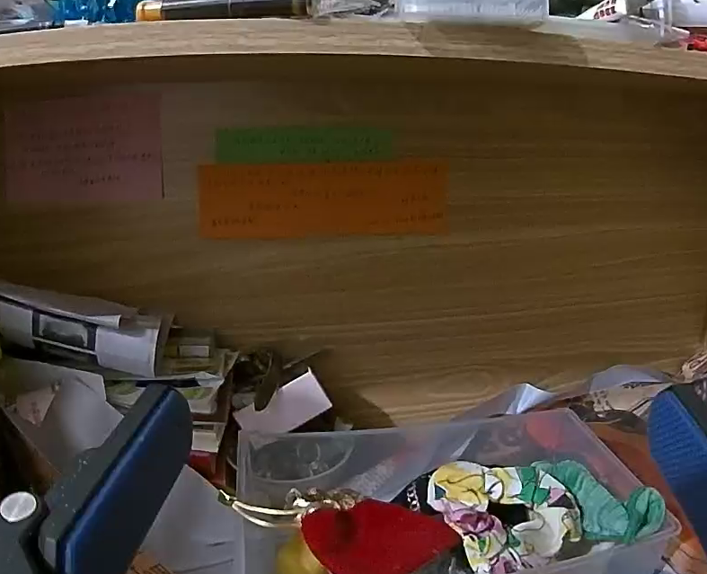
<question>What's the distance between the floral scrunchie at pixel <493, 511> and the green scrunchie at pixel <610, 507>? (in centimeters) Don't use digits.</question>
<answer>Seven centimetres</answer>
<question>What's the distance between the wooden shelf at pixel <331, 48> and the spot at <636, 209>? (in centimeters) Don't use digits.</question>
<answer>Forty centimetres</answer>
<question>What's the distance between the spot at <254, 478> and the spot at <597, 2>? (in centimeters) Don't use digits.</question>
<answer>Thirty-eight centimetres</answer>
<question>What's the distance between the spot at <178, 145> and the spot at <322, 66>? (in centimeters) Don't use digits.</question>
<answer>Twenty centimetres</answer>
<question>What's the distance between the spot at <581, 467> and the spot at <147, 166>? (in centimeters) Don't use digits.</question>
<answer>Thirty-nine centimetres</answer>
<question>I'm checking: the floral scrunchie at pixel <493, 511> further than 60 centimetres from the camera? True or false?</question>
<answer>False</answer>
